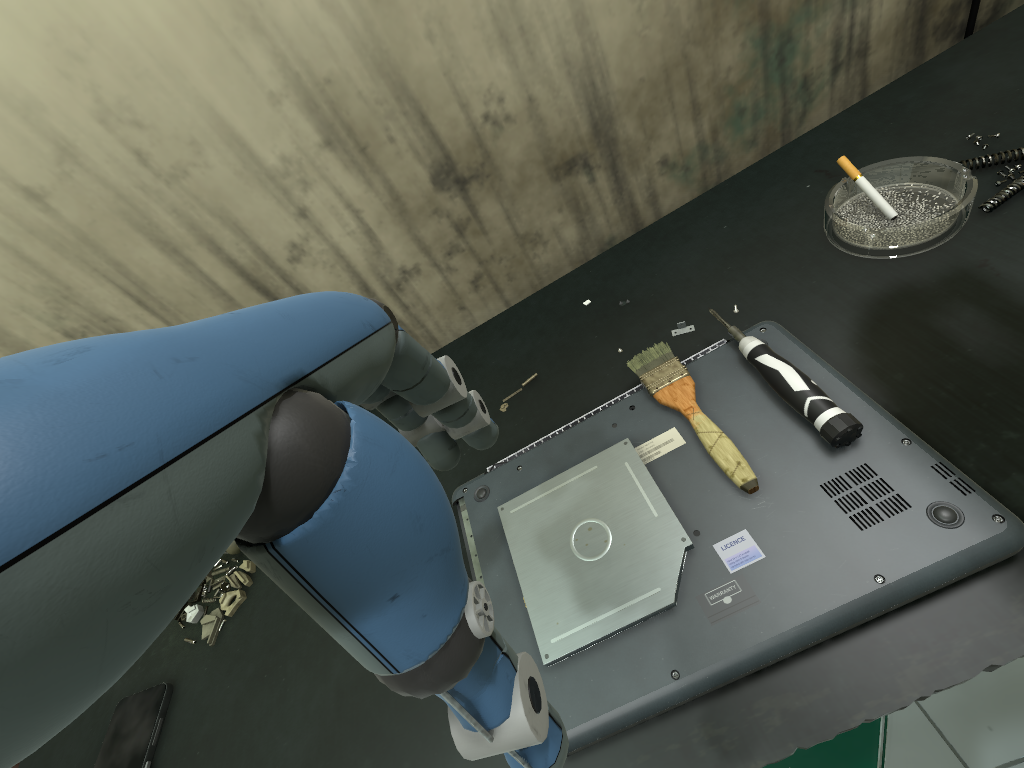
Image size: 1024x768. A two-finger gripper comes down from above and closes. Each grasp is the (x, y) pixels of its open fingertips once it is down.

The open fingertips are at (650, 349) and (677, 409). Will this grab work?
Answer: No

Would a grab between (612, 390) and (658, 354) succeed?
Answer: No

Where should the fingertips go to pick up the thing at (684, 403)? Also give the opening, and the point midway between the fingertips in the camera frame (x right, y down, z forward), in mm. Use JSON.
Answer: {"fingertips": [[640, 407], [707, 378]], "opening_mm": 61, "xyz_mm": [141, 8, 404]}

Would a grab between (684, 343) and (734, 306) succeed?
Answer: No

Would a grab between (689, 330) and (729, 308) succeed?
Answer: No

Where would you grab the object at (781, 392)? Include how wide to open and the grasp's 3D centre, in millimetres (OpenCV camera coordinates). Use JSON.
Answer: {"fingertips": [[745, 383], [791, 358]], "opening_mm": 41, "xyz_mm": [207, -11, 374]}

